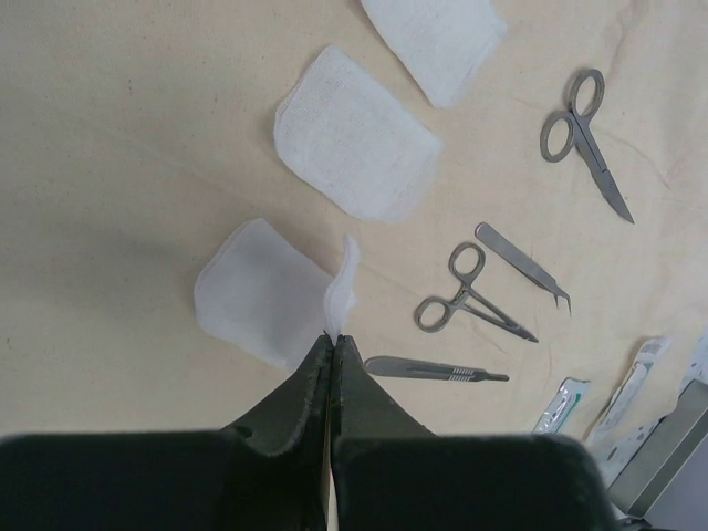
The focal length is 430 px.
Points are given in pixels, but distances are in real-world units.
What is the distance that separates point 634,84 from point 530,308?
150 mm

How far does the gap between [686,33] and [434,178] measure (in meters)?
0.193

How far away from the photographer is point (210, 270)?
171 mm

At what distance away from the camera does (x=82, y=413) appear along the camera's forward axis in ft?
0.558

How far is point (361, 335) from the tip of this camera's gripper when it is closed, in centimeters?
8.0

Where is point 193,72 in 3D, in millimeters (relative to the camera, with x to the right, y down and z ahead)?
(-55, -65, 141)

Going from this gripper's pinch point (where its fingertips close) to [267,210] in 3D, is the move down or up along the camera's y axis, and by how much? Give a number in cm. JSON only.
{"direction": "up", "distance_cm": 4.8}

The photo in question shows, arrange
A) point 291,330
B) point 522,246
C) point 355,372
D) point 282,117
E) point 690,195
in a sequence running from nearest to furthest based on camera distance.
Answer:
1. point 355,372
2. point 282,117
3. point 291,330
4. point 522,246
5. point 690,195

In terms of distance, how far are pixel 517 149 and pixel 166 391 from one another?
0.208 m

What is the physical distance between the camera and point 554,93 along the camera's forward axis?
22.4 cm

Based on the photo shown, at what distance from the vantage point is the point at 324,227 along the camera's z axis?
0.622ft

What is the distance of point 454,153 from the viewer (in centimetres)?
20.8

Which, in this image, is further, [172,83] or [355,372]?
[172,83]

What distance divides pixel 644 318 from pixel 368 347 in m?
0.300

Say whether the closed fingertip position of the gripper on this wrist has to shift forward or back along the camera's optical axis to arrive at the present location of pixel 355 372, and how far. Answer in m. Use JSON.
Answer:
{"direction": "back", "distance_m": 0.042}

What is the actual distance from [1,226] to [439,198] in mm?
174

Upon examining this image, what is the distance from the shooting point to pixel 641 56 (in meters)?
0.246

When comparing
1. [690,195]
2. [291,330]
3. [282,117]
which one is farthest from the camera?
[690,195]

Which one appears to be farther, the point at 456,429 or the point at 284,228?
the point at 456,429

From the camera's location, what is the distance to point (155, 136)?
5.64 inches

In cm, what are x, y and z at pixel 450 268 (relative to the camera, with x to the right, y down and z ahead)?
(5.0, 0.0, 23.9)

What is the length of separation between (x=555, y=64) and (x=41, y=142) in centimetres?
22.4

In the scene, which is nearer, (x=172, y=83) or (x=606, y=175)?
(x=172, y=83)

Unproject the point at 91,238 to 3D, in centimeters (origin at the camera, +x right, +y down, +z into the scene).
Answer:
(-9.2, -1.1, 14.6)

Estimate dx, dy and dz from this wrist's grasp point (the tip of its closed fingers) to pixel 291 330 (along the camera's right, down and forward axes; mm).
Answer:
(-25, 4, 55)

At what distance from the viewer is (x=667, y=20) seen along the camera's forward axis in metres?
0.244

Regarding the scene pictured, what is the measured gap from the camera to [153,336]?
0.171 metres
